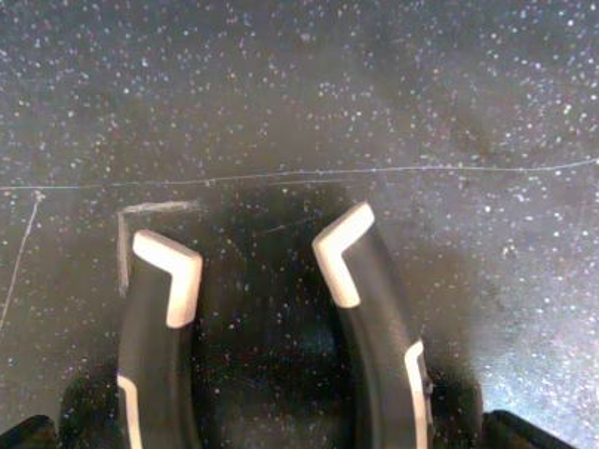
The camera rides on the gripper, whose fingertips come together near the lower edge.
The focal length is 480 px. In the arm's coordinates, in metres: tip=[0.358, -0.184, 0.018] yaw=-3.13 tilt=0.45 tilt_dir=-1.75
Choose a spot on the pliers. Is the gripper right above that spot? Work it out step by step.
Pliers: at (157, 369)
Going straight down, the gripper lands at: (259, 439)
Gap right in the picture ~ -0.018 m
Gap up in the picture ~ 0.017 m
Picture right, in the arm's axes = (cos(yaw), sin(yaw)) = (cos(-3.13), sin(-3.13)) = (-1.000, -0.012)
Picture up, in the arm's axes = (-sin(yaw), cos(yaw)) = (0.012, -1.000)
Move = gap right * picture right + gap up * picture up = -0.018 * (-1.000, -0.012) + 0.017 * (0.012, -1.000) = (0.018, -0.017) m
Goal = tip + move = (0.358, -0.184) + (0.018, -0.017) = (0.376, -0.201) m
Distance to move = sqrt(0.018**2 + (-0.017)**2) = 0.025 m
Lined up (within 0.02 m)? 0.025 >= 0.02, so no
